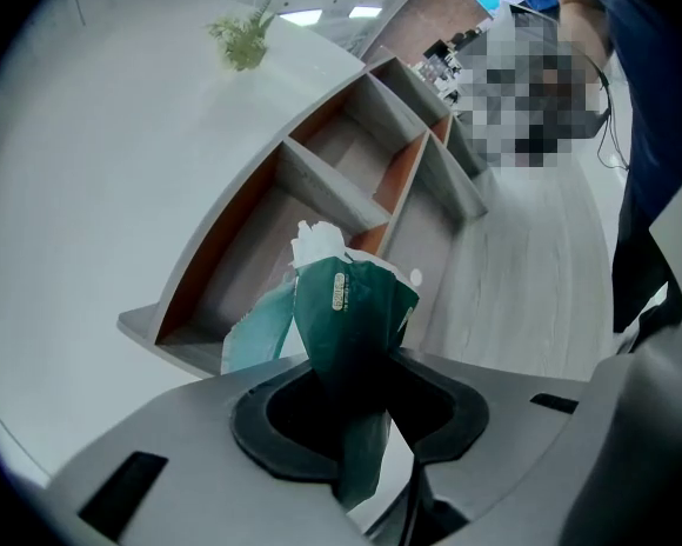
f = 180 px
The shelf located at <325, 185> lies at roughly twenty-six centimetres from the camera.
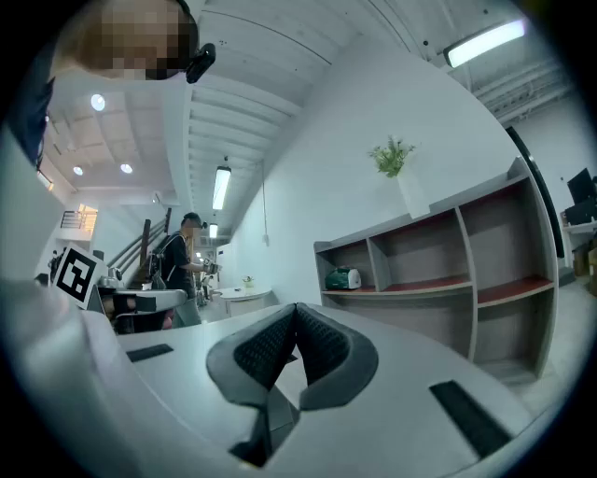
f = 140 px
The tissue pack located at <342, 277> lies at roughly sixty-one centimetres from the camera.
